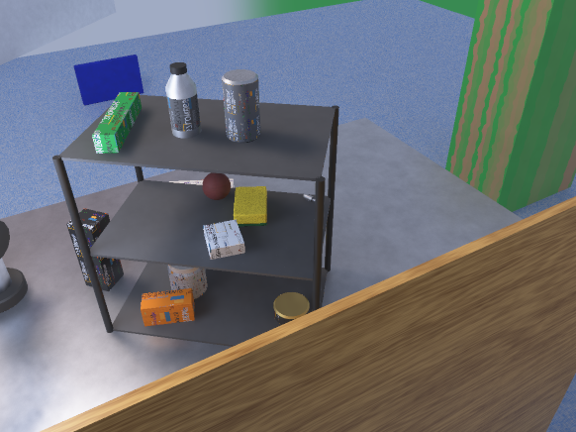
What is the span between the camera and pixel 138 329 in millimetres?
1199

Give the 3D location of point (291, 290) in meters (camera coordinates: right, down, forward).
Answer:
(0.008, 0.187, 1.294)

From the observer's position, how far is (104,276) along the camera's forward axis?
4.171ft

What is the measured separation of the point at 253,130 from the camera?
0.946 m

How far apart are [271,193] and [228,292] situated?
10.86 inches

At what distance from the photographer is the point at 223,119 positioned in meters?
1.037

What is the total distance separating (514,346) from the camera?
3.892 feet

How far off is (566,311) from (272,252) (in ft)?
2.417

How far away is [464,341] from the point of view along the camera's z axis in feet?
3.398

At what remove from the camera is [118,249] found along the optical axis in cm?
107.1

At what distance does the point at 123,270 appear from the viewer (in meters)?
1.366

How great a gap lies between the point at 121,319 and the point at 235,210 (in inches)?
15.45

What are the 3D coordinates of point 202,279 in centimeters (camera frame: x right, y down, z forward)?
(-20.9, 15.5, 125.4)

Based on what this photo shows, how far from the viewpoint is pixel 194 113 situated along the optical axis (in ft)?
3.134

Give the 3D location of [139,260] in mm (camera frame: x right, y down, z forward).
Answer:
(-304, 89, 1047)

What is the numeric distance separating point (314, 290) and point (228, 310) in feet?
1.041
